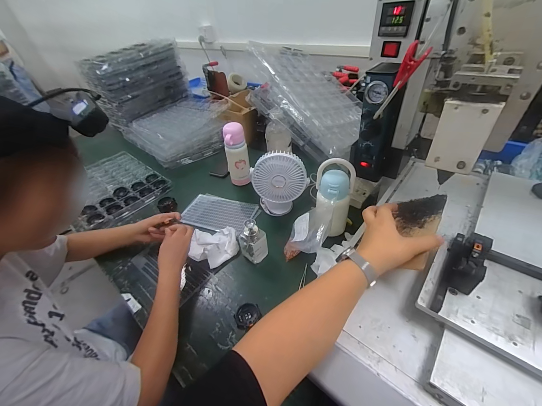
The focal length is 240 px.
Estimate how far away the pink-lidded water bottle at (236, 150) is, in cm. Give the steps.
Endpoints: (232, 122), (241, 185)
True size: about 21.4 cm
Apparent size = sqrt((241 - 232)^2 + (185 - 122)^2) = 64 px
Distance from the camera = focal length * true size / apparent size = 240 * 21.4 / 64 = 80.2 cm
